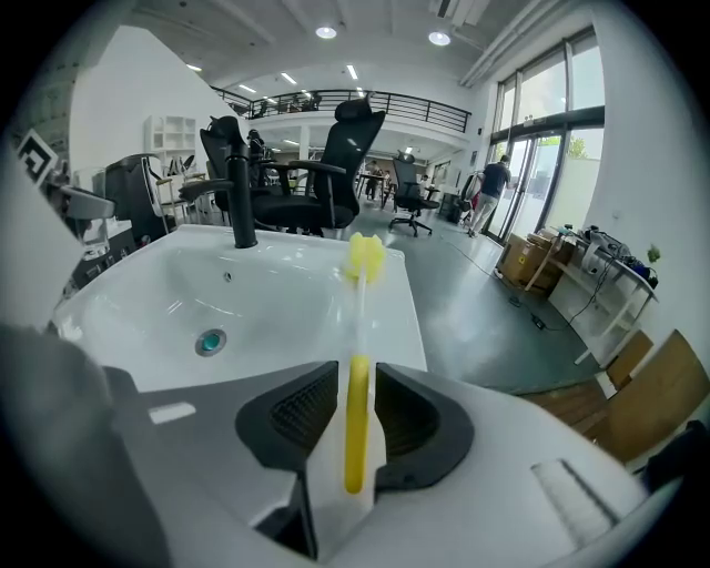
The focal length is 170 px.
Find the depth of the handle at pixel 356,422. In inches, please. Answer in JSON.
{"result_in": 3.3}
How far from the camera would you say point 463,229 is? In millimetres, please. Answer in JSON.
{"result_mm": 3324}
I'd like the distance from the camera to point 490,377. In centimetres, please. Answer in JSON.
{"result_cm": 63.8}
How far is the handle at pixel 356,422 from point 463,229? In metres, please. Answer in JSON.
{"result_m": 4.199}
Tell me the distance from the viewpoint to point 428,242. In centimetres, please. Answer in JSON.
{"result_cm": 206.7}
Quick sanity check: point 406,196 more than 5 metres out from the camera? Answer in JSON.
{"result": false}
